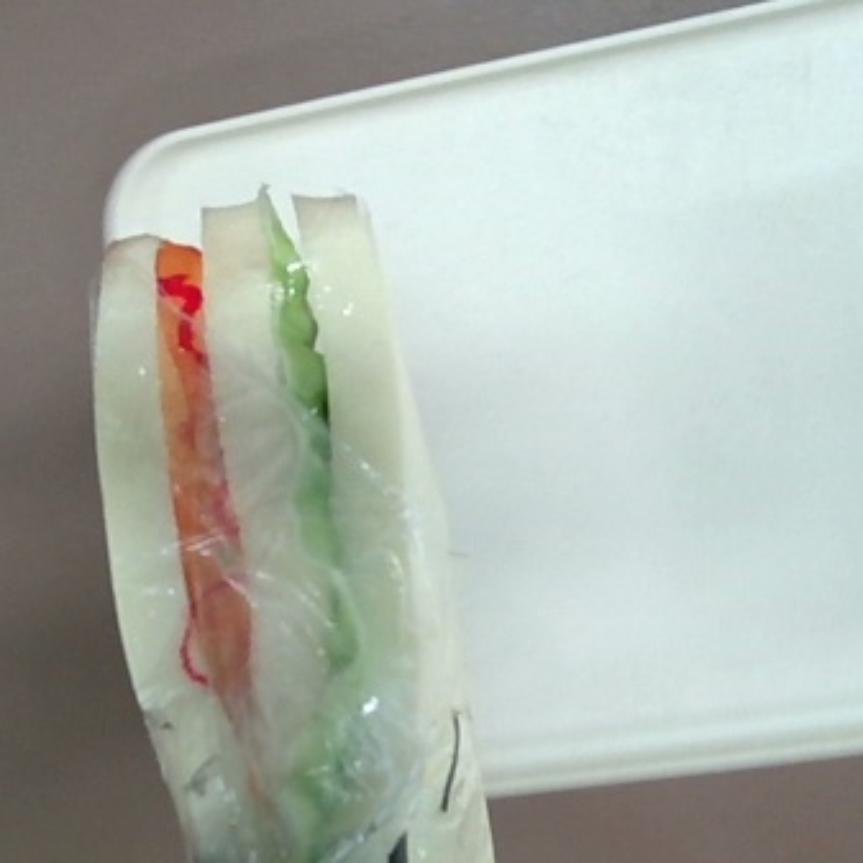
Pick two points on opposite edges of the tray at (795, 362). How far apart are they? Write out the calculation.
Actual size ≈ 27.5 cm
Edges: (644, 30), (806, 758)
Size in pixels = √((806 − 644)² + (758 − 30)²) = 746 px
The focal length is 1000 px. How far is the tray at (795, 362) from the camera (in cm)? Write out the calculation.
Depth = focal length × actual size / size in pixels = 1000 × 27.5 / 746 = 36.9 cm
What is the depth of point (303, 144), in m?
0.329
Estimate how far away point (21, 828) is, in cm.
44.3
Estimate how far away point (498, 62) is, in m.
0.315
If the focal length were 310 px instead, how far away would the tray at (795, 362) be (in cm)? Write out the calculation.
Depth = focal length × actual size / size in pixels = 310 × 27.5 / 746 = 11.4 cm
